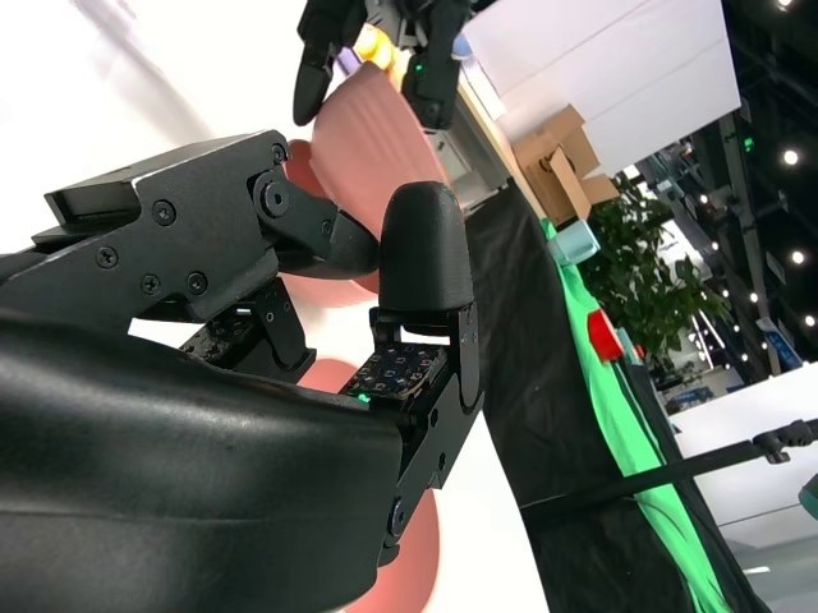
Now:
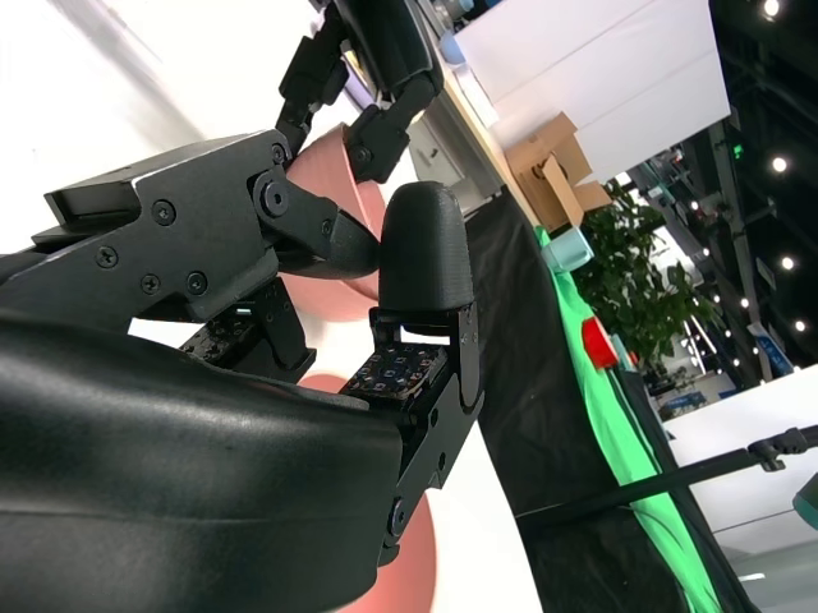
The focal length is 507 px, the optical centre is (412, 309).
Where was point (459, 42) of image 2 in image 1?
[466, 34]
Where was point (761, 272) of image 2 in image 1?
[770, 266]
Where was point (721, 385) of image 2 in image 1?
[729, 379]
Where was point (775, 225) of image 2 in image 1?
[785, 219]
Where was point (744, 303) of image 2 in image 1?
[753, 297]
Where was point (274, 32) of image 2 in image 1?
[280, 24]
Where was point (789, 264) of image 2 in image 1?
[799, 259]
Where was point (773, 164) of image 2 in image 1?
[785, 157]
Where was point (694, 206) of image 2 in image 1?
[703, 199]
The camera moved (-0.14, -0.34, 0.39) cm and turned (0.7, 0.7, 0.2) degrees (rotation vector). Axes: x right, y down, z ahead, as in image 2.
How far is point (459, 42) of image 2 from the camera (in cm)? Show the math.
Same point in image 1: (466, 34)
Lens distortion: small
Without the rotation = (466, 34) rotated by (-0.7, -0.7, -0.2) degrees = (458, 42)
Shift in x = 458 - 459 = -1 px, too small to triangulate
Depth by eye ≈ 190.4 cm
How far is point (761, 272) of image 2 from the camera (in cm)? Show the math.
Same point in image 1: (770, 266)
Lens distortion: small
Without the rotation = (770, 266) rotated by (-0.7, -0.7, -0.2) degrees = (760, 271)
Shift in x = 760 - 761 = -1 px, too small to triangulate
Depth by eye ≈ 413.2 cm
